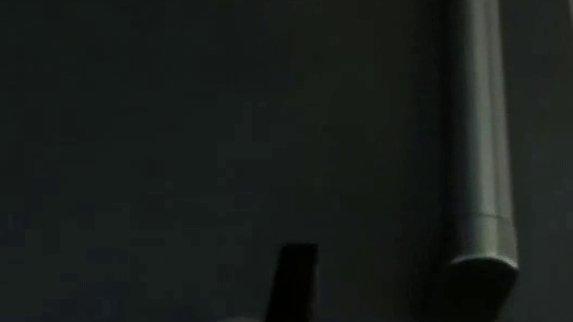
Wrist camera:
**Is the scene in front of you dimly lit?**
Yes, the scene is quite dark.

**What's the depth of the spot at 78,120 in this frame, in meters? Use a full sentence.**
The distance between the lens and the spot at 78,120 is 0.224 meters.

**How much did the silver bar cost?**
I can't tell from a photo.

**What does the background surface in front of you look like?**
It is a plain, very dark surface, dimly lit.

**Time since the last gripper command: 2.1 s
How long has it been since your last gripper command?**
It has been 2.1 seconds since the last gripper command.

